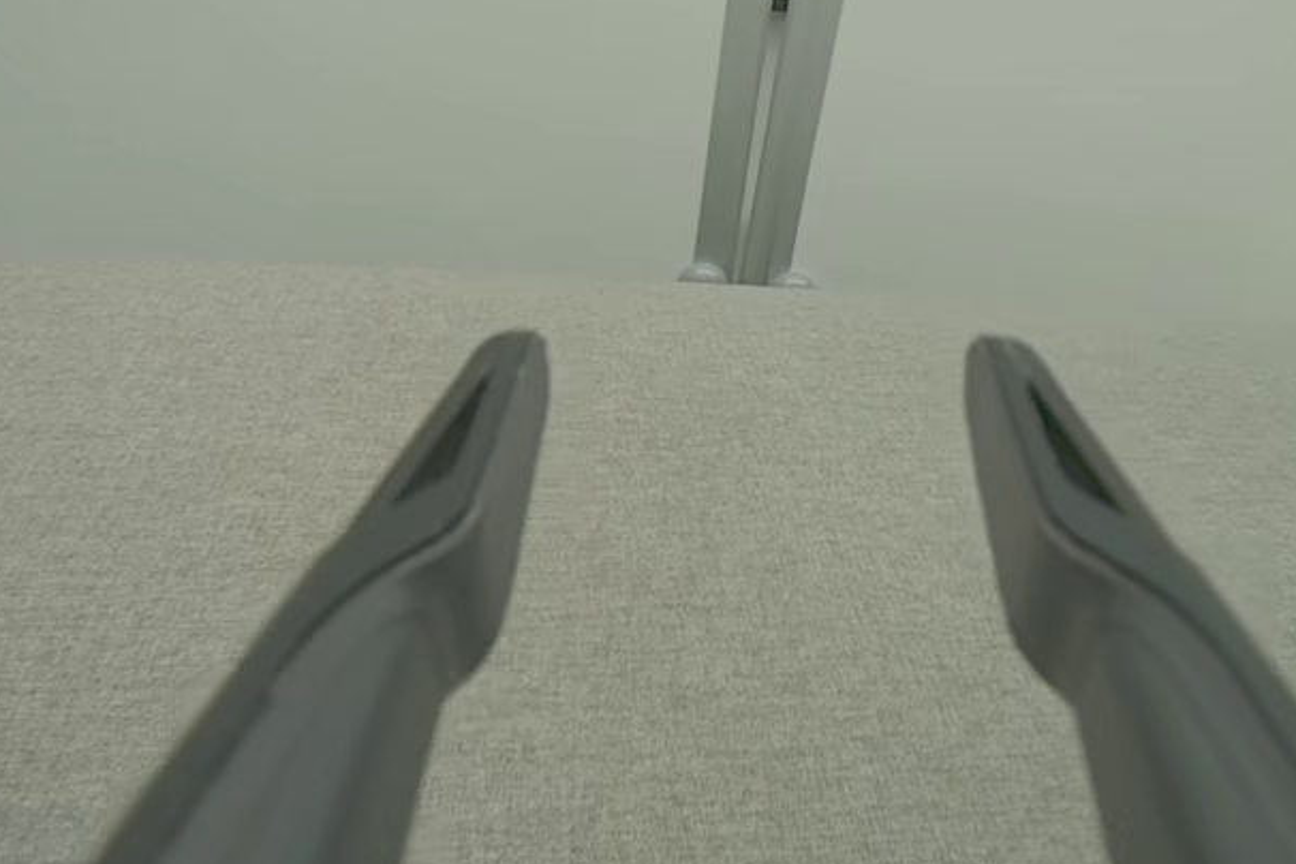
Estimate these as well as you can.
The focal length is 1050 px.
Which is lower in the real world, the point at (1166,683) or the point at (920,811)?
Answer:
the point at (920,811)
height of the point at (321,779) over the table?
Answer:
0.157 m
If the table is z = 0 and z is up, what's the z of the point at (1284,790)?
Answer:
0.165 m
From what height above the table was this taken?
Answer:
0.214 m
